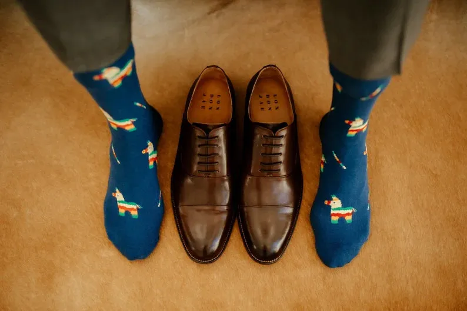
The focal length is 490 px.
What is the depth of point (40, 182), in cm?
77.9
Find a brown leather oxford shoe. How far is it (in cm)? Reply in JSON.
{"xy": [270, 167], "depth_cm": 71.0}
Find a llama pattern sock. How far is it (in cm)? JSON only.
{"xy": [129, 157], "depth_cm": 69.0}
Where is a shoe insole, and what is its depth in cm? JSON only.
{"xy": [270, 99], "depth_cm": 75.6}
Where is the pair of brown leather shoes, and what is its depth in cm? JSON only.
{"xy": [234, 176], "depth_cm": 74.4}
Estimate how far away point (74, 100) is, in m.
0.84
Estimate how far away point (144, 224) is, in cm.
71.0
